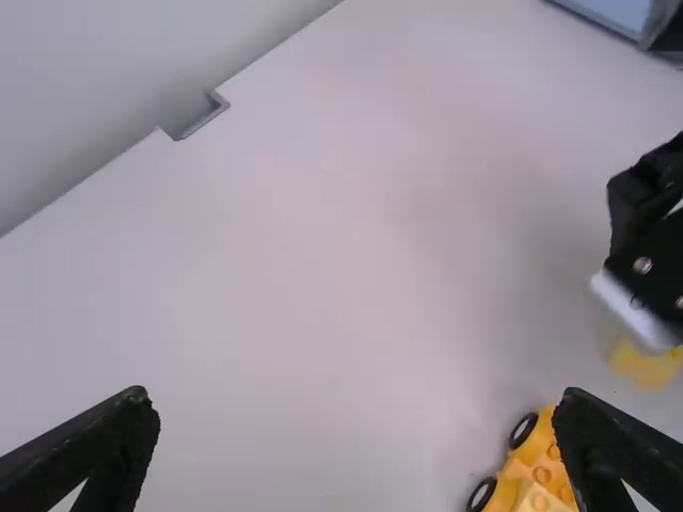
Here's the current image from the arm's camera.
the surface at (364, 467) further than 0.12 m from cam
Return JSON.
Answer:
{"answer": true}
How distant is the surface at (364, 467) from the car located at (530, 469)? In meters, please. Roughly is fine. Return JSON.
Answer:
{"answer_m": 0.10}
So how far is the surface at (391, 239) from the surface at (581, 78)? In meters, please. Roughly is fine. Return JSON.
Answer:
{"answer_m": 0.25}
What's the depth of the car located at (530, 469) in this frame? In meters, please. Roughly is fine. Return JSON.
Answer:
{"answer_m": 0.24}
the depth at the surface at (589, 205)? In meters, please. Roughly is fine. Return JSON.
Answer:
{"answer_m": 0.34}
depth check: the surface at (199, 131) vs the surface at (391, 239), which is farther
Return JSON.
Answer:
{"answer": "surface at (199, 131)"}
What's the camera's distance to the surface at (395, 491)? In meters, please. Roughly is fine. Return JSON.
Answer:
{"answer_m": 0.26}
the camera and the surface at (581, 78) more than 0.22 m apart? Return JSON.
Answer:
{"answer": true}
